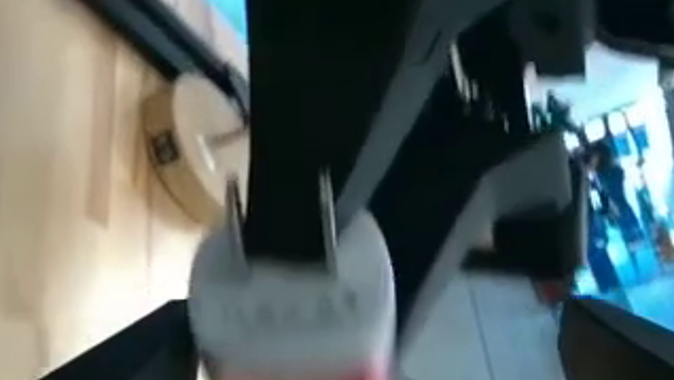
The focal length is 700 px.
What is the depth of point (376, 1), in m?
0.121
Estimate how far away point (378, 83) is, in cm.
11.1
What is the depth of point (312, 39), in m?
0.120
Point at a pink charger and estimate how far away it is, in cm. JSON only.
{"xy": [291, 325], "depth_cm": 9.6}
